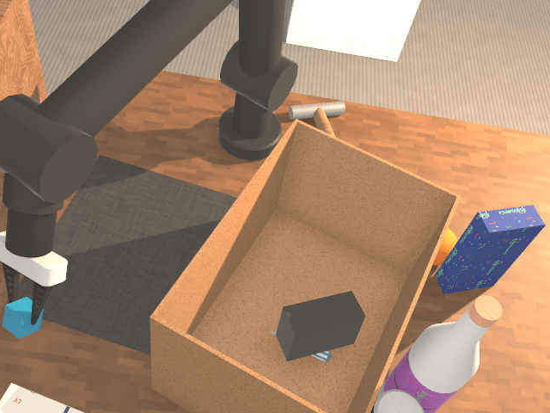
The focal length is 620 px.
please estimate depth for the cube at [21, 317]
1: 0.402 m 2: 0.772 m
2: 0.772 m

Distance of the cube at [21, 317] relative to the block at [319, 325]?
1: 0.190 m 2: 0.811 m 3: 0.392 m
3: 0.392 m

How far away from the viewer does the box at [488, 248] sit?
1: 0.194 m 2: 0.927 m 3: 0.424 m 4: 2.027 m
2: 0.927 m

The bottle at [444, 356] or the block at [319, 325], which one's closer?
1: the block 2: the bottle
2: the bottle

